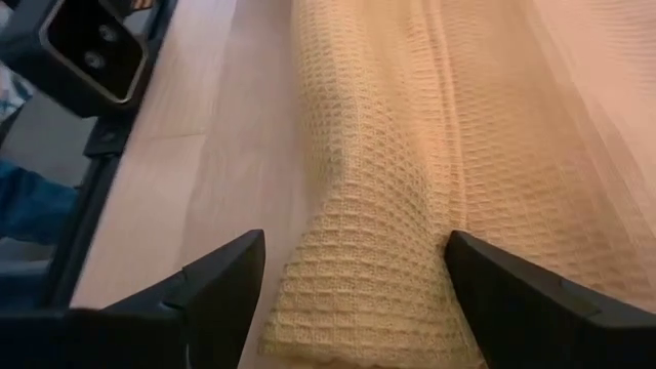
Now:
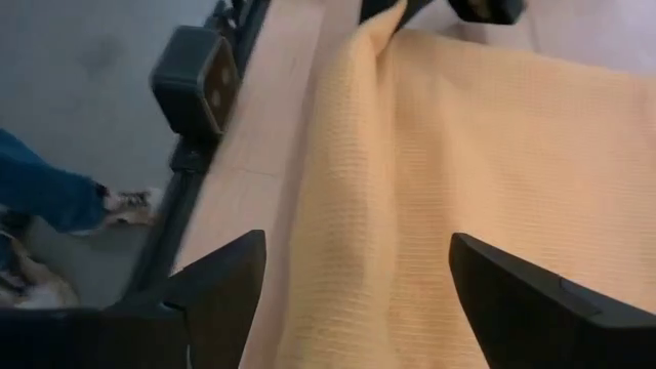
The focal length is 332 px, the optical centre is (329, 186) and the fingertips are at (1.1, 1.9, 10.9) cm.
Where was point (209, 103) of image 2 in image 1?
[81, 65]
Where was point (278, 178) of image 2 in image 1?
[199, 137]
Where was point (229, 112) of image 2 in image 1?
[134, 77]
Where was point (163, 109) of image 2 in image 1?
[37, 85]
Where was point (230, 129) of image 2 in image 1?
[147, 95]
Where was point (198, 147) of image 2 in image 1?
[110, 125]
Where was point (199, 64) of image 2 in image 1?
[39, 23]
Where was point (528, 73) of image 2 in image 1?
out of view
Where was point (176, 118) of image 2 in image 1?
[59, 94]
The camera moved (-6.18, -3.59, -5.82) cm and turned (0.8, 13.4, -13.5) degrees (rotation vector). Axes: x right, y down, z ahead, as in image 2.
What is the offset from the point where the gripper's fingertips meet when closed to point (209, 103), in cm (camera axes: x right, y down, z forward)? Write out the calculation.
Same point in image 1: (81, 65)
Lens distortion: small
Corrected for the turn = (81, 65) rotated by (-0.8, -13.4, 13.5) degrees = (-18, -34)
Disparity in x = -18 - 209 = -227 px
Pixels from centre = -18 - 329 = -347 px
Depth = (focal length × move right - pixels from centre × move ahead) / disparity = (332 × (-6.18) - (-347) × (-5.82)) / (-227) = (-2051.76 - 2019.54) / (-227) = -4071.3 / (-227) = 17.9 cm
Right of the camera = (x - centre x) × depth / focal length = (209 - 329) × 17.9 / 332 = -6.5 cm
Down from the camera = (y - centre y) × depth / focal length = (103 - 186) × 17.9 / 332 = -4.5 cm
Offset = (right, down, depth) - fingertips = (-6.5, -4.5, 17.9) - (1.1, 1.9, 10.9) = (-7.6, -6.4, 7.0) cm
Between the fingers? no
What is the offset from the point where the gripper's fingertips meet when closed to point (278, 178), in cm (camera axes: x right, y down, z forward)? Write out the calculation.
Same point in image 1: (199, 137)
Lens distortion: small
Corrected for the turn = (199, 137) rotated by (-0.8, -13.4, 13.5) degrees = (117, 93)
Disparity in x = 117 - 278 = -161 px
Pixels from centre = 117 - 329 = -212 px
Depth = (focal length × move right - pixels from centre × move ahead) / disparity = (332 × (-6.18) - (-212) × (-5.82)) / (-161) = (-2051.76 - 1233.84) / (-161) = -3285.6 / (-161) = 20.4 cm
Right of the camera = (x - centre x) × depth / focal length = (278 - 329) × 20.4 / 332 = -3.1 cm
Down from the camera = (y - centre y) × depth / focal length = (178 - 186) × 20.4 / 332 = -0.5 cm
Offset = (right, down, depth) - fingertips = (-3.1, -0.5, 20.4) - (1.1, 1.9, 10.9) = (-4.2, -2.4, 9.5) cm
Between the fingers? no
